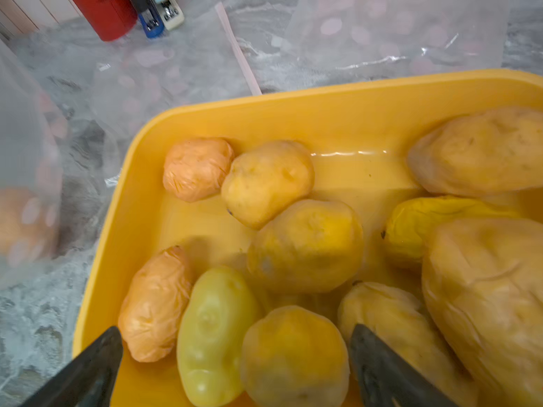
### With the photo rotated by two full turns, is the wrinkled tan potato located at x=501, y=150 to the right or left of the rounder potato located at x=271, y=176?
Right

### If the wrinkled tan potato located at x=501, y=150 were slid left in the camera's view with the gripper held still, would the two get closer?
Yes

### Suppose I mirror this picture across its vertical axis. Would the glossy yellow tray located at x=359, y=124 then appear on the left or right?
Left

